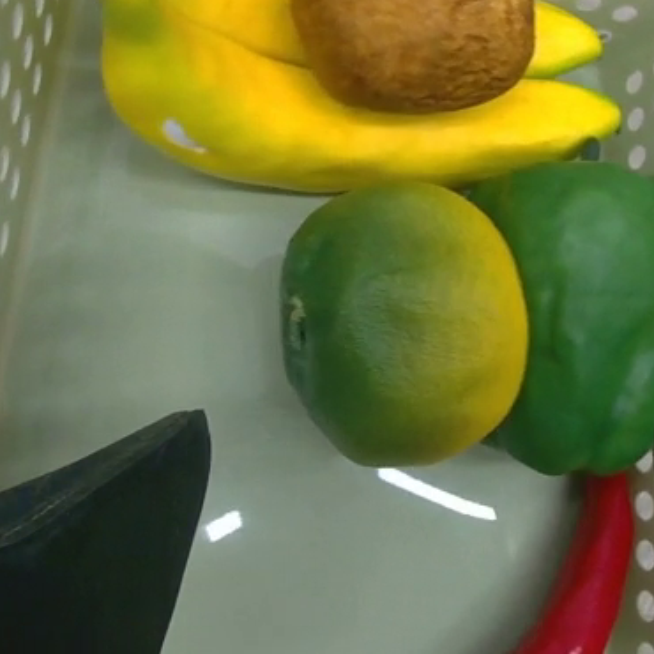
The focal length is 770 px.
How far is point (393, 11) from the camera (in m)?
0.19
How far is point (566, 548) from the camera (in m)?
0.25
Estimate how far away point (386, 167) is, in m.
0.23
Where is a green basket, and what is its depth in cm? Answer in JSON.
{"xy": [71, 317], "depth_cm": 21.3}
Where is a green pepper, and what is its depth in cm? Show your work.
Pixel: (607, 228)
Opposite edges: (590, 163), (614, 470)
Span in the image = sqrt((614 - 590)^2 + (470 - 163)^2) = 308 px
Physical span ≈ 8.7 cm
Depth = focal length * physical span / span in the image = 770 * 8.7 / 308 = 21.7 cm
